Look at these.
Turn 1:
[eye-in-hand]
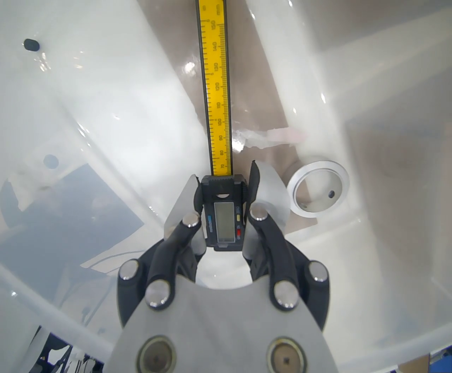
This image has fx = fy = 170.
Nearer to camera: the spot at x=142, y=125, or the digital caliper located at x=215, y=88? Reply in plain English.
Looks like the digital caliper located at x=215, y=88.

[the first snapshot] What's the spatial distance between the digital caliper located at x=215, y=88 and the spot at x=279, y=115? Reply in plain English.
I get 5.0 cm.

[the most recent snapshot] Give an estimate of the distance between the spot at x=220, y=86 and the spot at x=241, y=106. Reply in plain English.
Approximately 2.5 cm.

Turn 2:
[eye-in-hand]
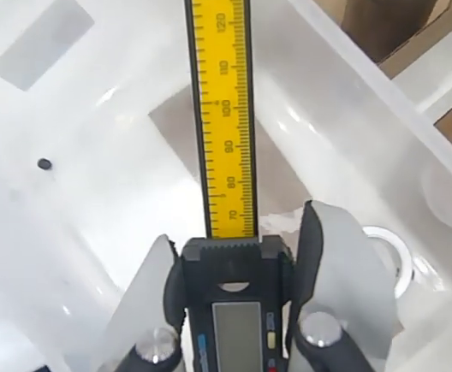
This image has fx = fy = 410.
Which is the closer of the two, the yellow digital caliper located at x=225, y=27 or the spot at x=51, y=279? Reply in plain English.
The yellow digital caliper located at x=225, y=27 is closest.

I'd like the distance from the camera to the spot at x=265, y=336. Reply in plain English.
12.0 cm or so.

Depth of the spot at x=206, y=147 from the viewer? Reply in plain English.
Maybe 11.4 cm.

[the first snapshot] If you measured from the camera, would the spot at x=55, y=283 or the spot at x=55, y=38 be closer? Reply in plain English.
It's the spot at x=55, y=38.

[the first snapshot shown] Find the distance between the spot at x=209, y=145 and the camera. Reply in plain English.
11.3 cm from the camera.

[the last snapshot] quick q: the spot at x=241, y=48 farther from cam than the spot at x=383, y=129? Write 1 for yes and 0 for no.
0

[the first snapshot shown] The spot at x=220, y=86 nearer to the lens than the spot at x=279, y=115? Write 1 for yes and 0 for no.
1

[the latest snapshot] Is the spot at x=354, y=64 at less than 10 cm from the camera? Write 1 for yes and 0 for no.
0

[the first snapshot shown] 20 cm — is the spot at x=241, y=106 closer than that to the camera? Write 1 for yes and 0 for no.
1

